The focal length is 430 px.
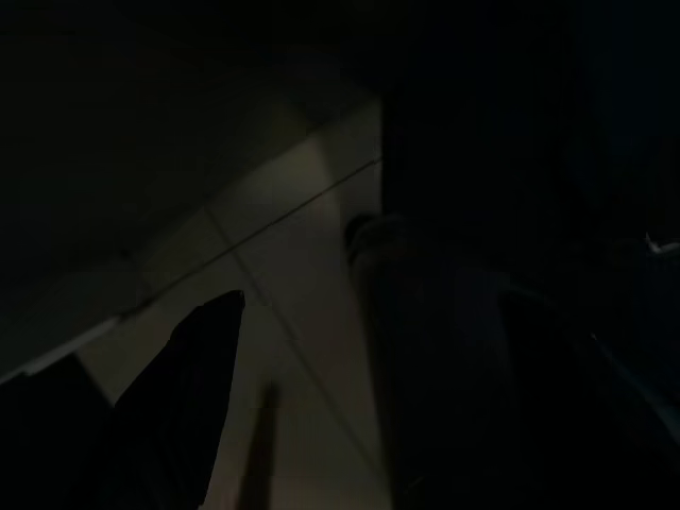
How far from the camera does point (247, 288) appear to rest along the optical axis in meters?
0.651

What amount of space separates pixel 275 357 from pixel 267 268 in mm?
145

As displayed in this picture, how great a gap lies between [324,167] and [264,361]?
1.048ft

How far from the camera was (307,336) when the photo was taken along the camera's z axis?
2.184ft

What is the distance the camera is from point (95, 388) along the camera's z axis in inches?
26.98

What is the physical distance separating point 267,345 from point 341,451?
0.221 meters

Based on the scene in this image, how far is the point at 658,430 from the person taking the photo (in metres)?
0.066

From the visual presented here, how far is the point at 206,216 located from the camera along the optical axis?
63.3 centimetres

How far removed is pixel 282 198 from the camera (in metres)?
0.639

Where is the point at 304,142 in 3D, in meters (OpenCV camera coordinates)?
(-0.053, -0.164, 0.607)

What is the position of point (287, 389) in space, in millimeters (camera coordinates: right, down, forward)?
(-87, 213, 681)

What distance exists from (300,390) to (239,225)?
280 mm

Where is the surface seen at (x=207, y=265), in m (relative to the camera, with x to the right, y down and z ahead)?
(-0.206, 0.012, 0.649)

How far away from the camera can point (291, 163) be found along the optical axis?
62.1cm

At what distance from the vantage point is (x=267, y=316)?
657 mm

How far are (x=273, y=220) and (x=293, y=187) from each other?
0.058m

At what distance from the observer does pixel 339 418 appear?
2.274ft

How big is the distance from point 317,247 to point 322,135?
164mm
